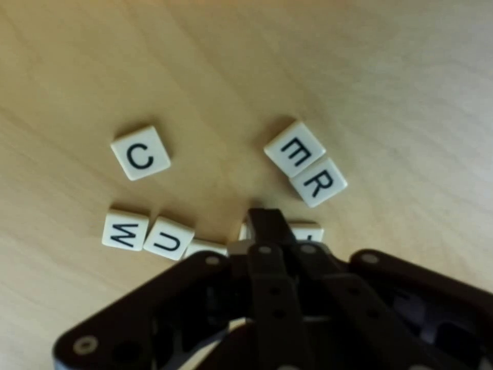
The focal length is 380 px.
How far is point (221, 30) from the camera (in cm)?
13.2
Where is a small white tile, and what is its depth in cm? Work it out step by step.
Position in the image: (138, 148)
Edge pixels: (120, 163), (162, 144)
Span in the image = sqrt((162 - 120)^2 + (163 - 144)^2) = 46 px
True span ≈ 1.9 cm
Distance from the camera = focal length * true span / span in the image = 380 * 1.9 / 46 = 15.7 cm
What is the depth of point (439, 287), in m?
0.106
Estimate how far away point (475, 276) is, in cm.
19.8
